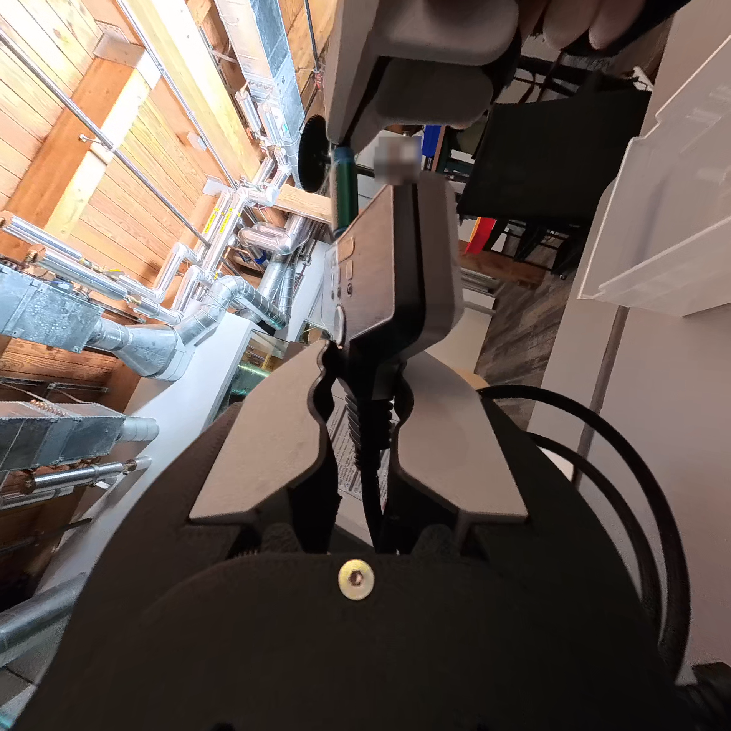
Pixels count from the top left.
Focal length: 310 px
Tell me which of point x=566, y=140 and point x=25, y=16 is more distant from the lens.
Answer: point x=25, y=16
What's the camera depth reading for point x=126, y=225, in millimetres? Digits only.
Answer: 2530
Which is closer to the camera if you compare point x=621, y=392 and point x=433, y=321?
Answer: point x=433, y=321
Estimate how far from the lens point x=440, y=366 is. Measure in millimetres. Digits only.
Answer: 108
